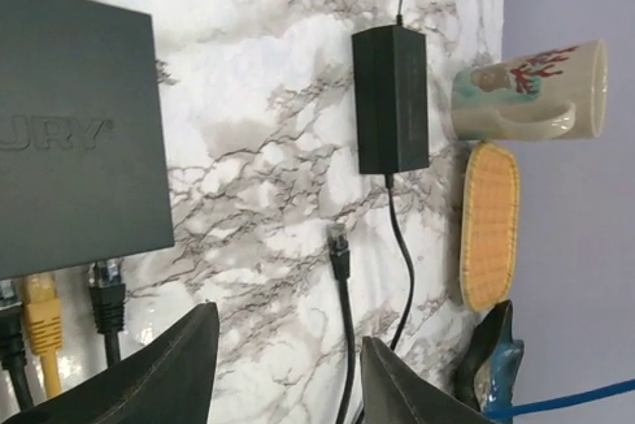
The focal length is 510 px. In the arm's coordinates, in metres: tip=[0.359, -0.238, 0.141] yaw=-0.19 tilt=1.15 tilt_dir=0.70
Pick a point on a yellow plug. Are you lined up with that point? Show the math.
Yellow plug: at (43, 314)
Going straight down, the gripper lands at: (67, 313)
Offset right in the picture ≈ -0.019 m
Offset up in the picture ≈ 0.002 m
Picture right, in the arm's axes = (cos(yaw), sin(yaw)) = (cos(-0.19), sin(-0.19)) = (0.982, -0.189)
Picture up, in the arm's axes = (-sin(yaw), cos(yaw)) = (0.189, 0.982)
Move = offset right × picture right + offset up × picture up = -0.019 × (0.982, -0.189) + 0.002 × (0.189, 0.982) = (-0.018, 0.006) m
Target = tip + move = (0.359, -0.238) + (-0.018, 0.006) = (0.341, -0.232) m
Length of the move = √((-0.018)² + 0.006²) = 0.019 m
Lined up (within 0.02 m)? 0.019 < 0.02, so yes
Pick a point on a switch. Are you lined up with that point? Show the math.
Switch: at (9, 134)
Going straight down, the gripper lands at: (67, 313)
Offset right in the picture ≈ -0.033 m
Offset up in the picture ≈ 0.067 m
Picture right, in the arm's axes = (cos(yaw), sin(yaw)) = (cos(-0.19), sin(-0.19)) = (0.982, -0.189)
Picture up, in the arm's axes = (-sin(yaw), cos(yaw)) = (0.189, 0.982)
Move = offset right × picture right + offset up × picture up = -0.033 × (0.982, -0.189) + 0.067 × (0.189, 0.982) = (-0.020, 0.072) m
Target = tip + move = (0.359, -0.238) + (-0.020, 0.072) = (0.339, -0.166) m
Length of the move = √((-0.020)² + 0.072²) = 0.075 m
Lined up (within 0.02 m)? 0.075 ≥ 0.02, so no
